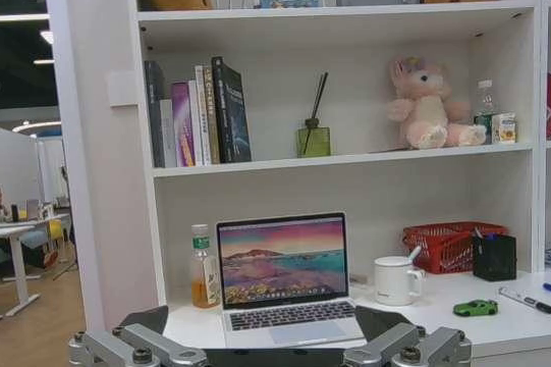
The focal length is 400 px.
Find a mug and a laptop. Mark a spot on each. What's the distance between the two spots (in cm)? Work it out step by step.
Mug: pixel (397, 281), depth ≈ 88.2 cm
Laptop: pixel (284, 274), depth ≈ 92.0 cm
Gap in the image plane ≈ 24.6 cm
Depth gap = 92.0 - 88.2 = 3.8 cm
Distance = sqrt(gap in the image plane^2 + depth gap^2) = sqrt(24.6^2 + 3.8^2) = 24.9 cm
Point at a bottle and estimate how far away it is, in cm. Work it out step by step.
Position in the image: (205, 281)
Edge pixels: (202, 224), (206, 307)
Apparent size = sqrt((206 - 202)^2 + (307 - 224)^2) = 83 px
Actual size ≈ 20.3 cm
Depth = focal length * actual size / apparent size = 400 * 20.3 / 83 = 97.8 cm
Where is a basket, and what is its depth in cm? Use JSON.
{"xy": [445, 242], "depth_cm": 107.8}
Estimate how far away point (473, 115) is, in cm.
113.3
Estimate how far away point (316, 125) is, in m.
1.146
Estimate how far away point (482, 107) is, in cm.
110.1
